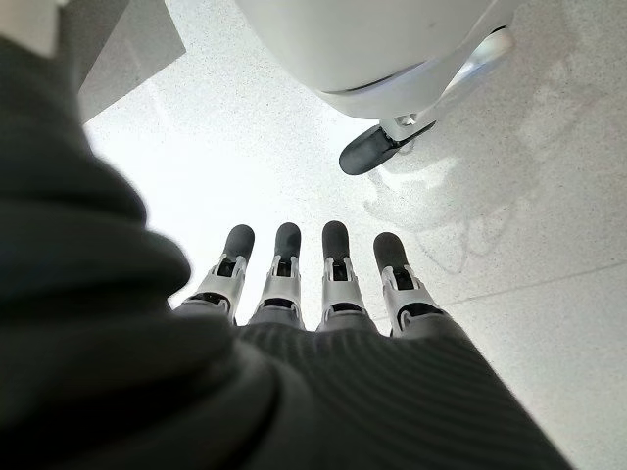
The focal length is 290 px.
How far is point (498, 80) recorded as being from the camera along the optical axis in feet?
1.51

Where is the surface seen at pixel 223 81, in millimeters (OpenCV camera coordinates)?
(-139, -329, 623)

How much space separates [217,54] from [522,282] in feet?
2.45

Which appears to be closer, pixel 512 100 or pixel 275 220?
pixel 512 100

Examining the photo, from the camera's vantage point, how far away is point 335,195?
616 millimetres

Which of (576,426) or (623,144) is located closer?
(623,144)

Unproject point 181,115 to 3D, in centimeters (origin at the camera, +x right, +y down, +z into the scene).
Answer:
(-24.4, -27.5, 66.5)

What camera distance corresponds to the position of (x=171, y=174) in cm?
70.7

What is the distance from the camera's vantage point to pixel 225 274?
112 mm

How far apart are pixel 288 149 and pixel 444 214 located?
0.34 meters

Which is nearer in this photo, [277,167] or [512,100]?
[512,100]

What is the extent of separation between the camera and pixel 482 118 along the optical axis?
49.0 centimetres

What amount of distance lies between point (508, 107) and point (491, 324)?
1.323 ft

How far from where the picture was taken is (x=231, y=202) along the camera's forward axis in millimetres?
683

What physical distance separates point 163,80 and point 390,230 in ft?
1.95

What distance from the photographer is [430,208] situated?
56.6cm

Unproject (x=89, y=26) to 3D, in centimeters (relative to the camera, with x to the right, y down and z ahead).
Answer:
(-45.6, -47.8, 66.1)

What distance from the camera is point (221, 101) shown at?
635mm

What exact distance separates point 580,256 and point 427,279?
24.3 cm

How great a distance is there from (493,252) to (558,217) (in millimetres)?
110

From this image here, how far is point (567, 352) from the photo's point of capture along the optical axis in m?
0.54
